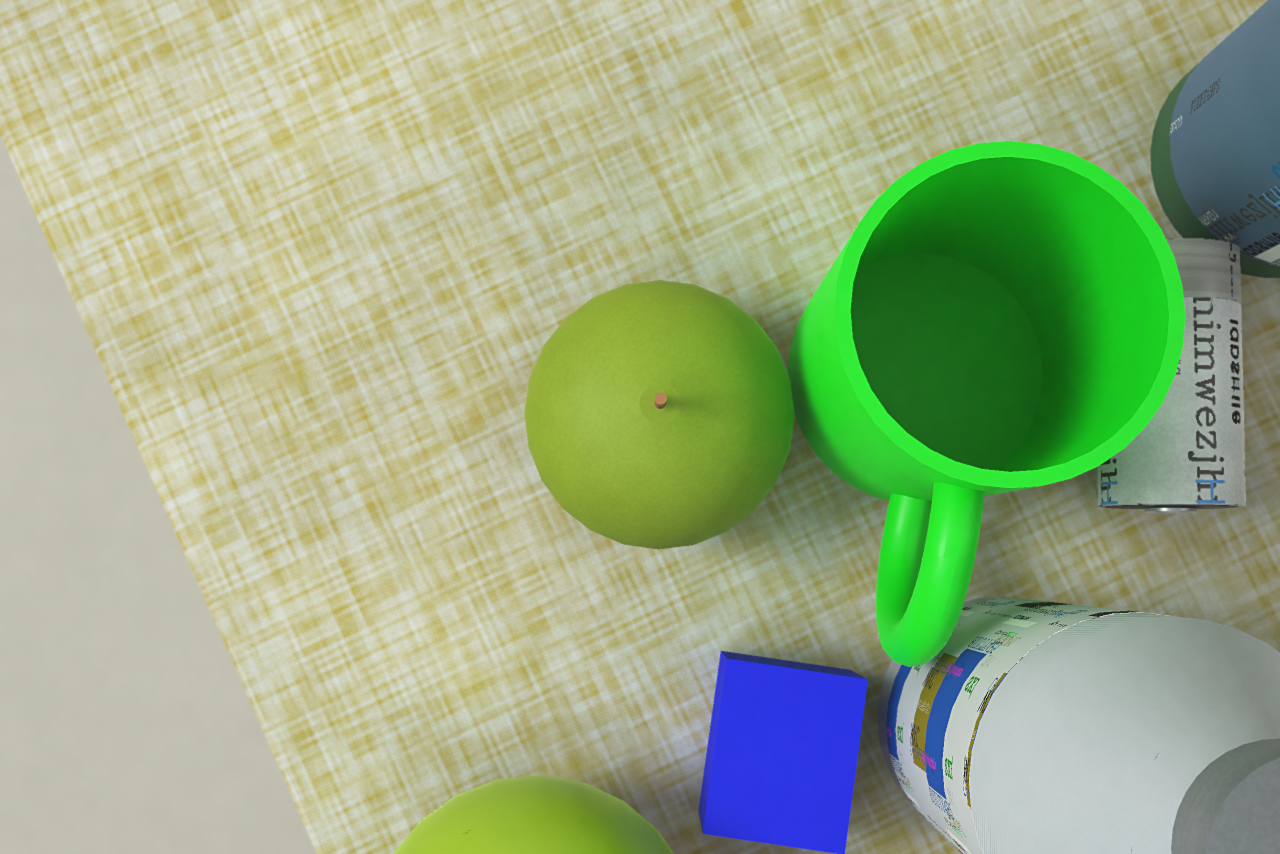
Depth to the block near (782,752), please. 0.352m
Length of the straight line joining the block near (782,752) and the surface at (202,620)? 0.726m
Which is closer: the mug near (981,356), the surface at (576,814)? The surface at (576,814)
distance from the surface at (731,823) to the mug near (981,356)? 0.128m
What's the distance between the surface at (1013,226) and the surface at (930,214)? 0.019m
